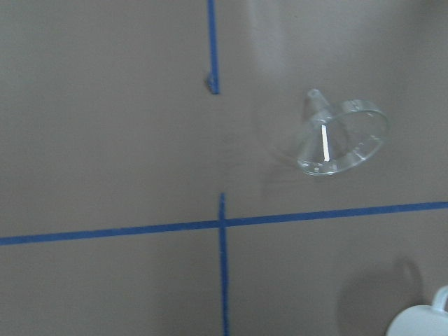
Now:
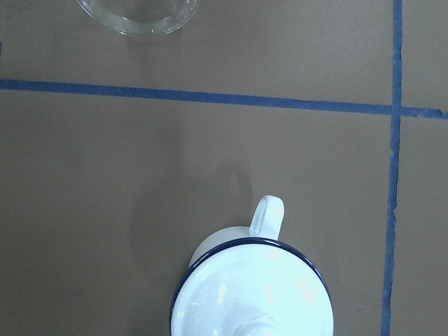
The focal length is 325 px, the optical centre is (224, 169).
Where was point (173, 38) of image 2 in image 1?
[345, 170]
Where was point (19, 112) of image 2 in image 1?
[245, 242]
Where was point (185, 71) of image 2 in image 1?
[358, 193]
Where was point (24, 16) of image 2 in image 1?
[236, 170]
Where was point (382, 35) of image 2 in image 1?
out of view
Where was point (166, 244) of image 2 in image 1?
[368, 327]
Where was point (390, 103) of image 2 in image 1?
out of view
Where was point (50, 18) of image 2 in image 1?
[255, 169]
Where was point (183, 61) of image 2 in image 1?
[355, 186]
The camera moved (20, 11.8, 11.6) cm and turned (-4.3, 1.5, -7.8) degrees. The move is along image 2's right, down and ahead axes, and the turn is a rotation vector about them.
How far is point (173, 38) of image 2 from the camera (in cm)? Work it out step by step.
Match in image 1: (345, 170)
Lens distortion: small
With the camera's turn undone = (345, 170) rotated by (4.3, -1.5, 7.8) degrees = (336, 161)
Parallax in x = 336 - 173 = 163 px
Pixels from centre = 336 - 224 = 112 px
Depth = (focal length · move right - pixels from centre · move ahead) / parallax = (325 · 20 - 112 · 11.6) / 163 = (6500 - 1299.2) / 163 = 5200.8 / 163 = 31.9 cm
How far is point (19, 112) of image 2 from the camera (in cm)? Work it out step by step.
Match in image 1: (245, 242)
Lens distortion: small
With the camera's turn undone = (245, 242) rotated by (4.3, -1.5, 7.8) degrees = (228, 218)
Parallax in x = 228 - 19 = 209 px
Pixels from centre = 228 - 224 = 4 px
Depth = (focal length · move right - pixels from centre · move ahead) / parallax = (325 · 20 - 4 · 11.6) / 209 = (6500 - 46.4) / 209 = 6453.6 / 209 = 30.9 cm
